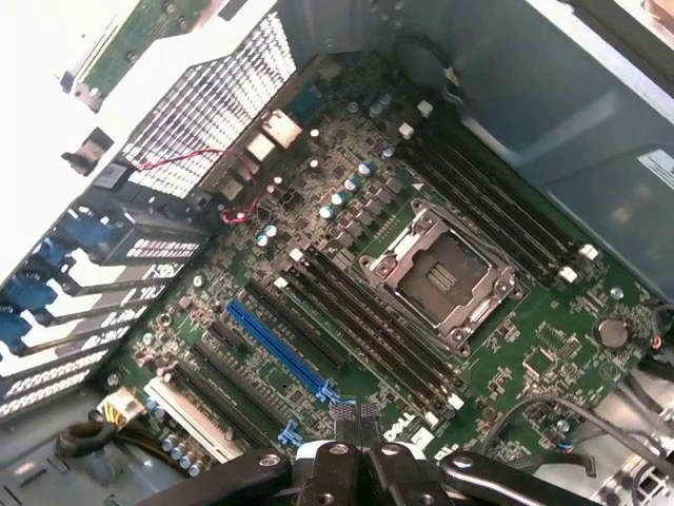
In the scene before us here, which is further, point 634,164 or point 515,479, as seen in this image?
point 634,164

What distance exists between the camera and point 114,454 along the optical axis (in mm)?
279

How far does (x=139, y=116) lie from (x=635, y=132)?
8.19 inches

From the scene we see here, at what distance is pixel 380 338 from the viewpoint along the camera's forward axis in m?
0.300

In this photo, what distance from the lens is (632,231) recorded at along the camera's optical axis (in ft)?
0.817

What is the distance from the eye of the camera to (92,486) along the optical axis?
0.251 meters

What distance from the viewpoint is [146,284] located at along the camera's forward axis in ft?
0.890

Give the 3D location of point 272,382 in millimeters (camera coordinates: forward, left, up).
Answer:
(307, 47, -92)

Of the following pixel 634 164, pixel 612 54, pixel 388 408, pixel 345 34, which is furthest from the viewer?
pixel 388 408

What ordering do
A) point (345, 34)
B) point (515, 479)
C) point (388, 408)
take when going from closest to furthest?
point (515, 479)
point (345, 34)
point (388, 408)

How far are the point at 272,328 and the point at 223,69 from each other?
0.588 feet

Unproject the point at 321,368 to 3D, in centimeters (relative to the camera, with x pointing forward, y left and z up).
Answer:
(30.4, 1.1, -8.1)

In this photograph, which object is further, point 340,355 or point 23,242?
point 340,355

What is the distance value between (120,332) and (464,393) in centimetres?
24.6

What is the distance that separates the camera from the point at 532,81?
0.207 m

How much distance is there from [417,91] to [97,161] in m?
0.225

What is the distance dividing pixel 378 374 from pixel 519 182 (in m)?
0.169

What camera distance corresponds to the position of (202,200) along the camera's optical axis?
0.933 feet

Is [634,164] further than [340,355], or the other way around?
[340,355]

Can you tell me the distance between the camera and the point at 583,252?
10.94 inches

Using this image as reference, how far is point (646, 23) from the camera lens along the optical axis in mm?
148

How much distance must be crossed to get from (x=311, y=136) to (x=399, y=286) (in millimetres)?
127

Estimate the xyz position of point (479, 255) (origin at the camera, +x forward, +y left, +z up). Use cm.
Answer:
(29.5, -10.2, 0.2)
